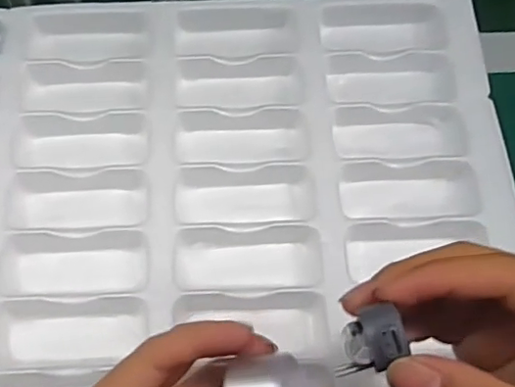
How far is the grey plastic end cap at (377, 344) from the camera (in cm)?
21.1
